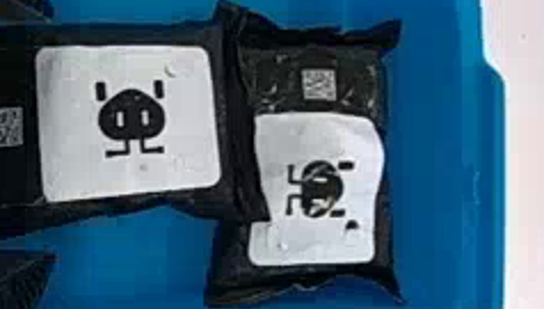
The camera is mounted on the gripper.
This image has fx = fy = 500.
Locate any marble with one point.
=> I don't see any marble in this image.
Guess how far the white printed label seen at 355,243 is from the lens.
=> It's roughly 9.0 in from the lens.
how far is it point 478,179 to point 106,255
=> 6.4 in or so.
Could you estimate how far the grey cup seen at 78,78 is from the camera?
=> I don't see a grey cup.
